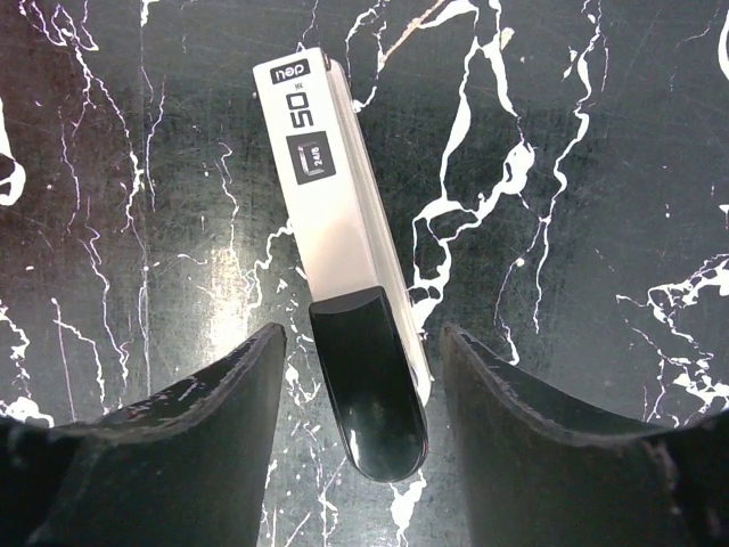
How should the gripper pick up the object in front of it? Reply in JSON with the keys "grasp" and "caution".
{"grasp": "Close on the long sides, across the narrow width", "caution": "Avoid pressing down on the top, as that could work the stapling mechanism"}
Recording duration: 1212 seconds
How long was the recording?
The recording lasted 1212 seconds.
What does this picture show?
A light-coloured stapler with a black end lies on a black, white-veined marble-look surface, near the dark jaws of a gripper.
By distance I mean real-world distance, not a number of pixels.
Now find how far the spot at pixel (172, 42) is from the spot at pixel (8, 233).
About 11.2 cm.
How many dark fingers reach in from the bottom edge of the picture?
Two fingers
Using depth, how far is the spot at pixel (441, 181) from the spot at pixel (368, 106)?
About 4.2 cm.
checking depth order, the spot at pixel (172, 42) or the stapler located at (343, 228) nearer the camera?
The stapler located at (343, 228).
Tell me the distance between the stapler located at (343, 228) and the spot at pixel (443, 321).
About 7.5 cm.
